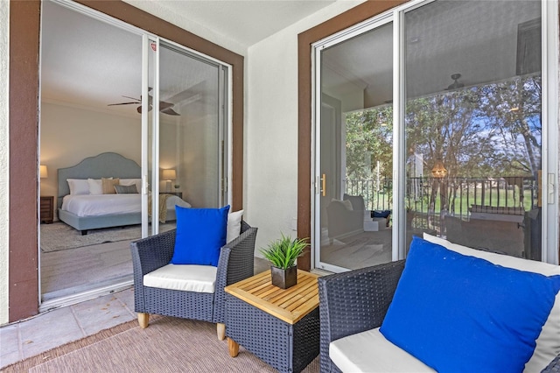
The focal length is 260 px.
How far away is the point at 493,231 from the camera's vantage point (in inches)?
74.6

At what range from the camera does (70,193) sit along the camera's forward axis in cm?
545

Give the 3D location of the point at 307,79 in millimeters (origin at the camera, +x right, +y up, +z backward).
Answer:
(307, 1196, -2932)

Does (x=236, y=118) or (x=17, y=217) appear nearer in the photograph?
(x=17, y=217)

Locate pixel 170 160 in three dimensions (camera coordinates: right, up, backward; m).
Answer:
(-1.22, 0.29, -2.91)

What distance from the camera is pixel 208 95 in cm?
329

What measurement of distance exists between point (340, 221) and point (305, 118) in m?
1.20

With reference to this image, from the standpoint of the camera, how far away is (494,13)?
187 centimetres

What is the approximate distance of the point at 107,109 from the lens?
553cm

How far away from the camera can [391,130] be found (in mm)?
2369

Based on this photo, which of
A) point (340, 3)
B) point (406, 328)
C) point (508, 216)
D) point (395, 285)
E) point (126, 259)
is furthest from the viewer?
point (126, 259)

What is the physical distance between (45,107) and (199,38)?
3.58 metres

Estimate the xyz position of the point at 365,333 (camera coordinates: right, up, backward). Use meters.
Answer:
(0.37, -0.64, -1.15)

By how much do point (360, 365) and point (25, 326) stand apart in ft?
7.64

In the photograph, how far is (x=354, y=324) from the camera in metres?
1.16

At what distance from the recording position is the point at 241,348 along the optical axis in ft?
5.43

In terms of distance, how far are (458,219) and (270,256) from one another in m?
1.51

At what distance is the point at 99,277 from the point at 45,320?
70cm

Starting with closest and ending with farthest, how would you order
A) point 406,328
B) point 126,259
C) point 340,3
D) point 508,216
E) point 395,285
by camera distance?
1. point 406,328
2. point 395,285
3. point 508,216
4. point 340,3
5. point 126,259

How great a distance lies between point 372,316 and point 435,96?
1.80 m

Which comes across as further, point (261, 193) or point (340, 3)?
point (261, 193)

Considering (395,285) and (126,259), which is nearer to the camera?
(395,285)

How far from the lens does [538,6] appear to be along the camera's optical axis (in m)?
1.72
